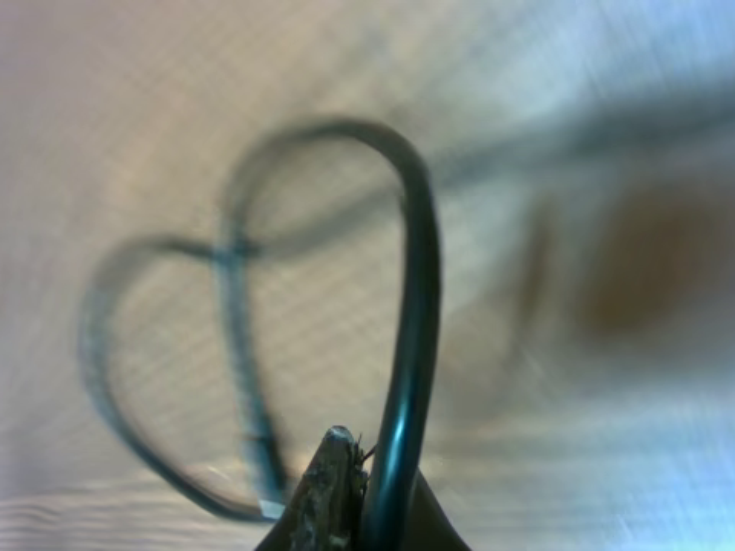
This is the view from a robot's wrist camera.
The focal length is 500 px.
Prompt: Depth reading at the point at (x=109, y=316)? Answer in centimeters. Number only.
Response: 22.0

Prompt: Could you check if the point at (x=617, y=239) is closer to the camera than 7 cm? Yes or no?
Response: No.

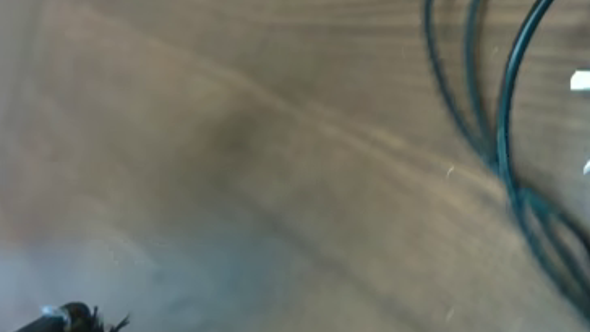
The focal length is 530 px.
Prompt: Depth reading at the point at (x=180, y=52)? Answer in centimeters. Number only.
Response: 44.4

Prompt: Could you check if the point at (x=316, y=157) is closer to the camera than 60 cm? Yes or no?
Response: Yes.

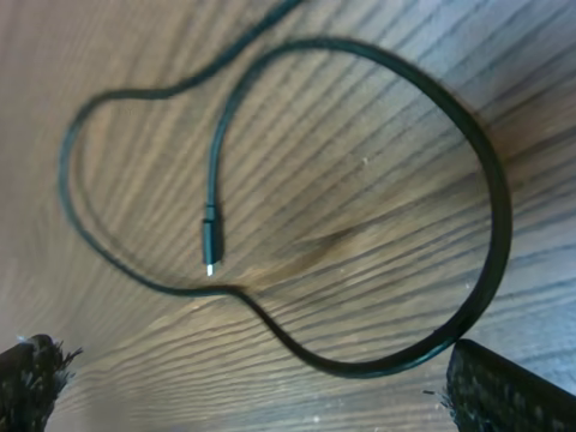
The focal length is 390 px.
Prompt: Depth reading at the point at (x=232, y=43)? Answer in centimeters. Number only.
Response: 15.6

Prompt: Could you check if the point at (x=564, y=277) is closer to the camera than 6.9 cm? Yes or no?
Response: No.

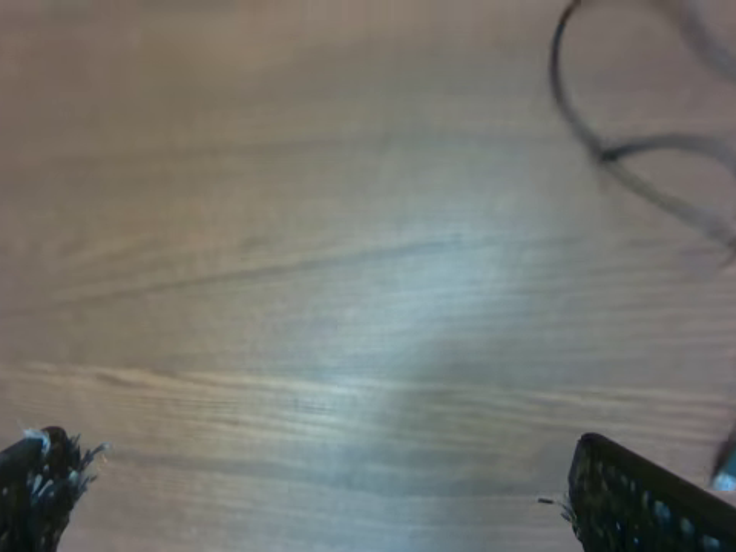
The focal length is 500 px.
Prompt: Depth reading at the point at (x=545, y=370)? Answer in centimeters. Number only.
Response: 40.2

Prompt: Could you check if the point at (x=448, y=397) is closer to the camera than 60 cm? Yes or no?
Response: Yes.

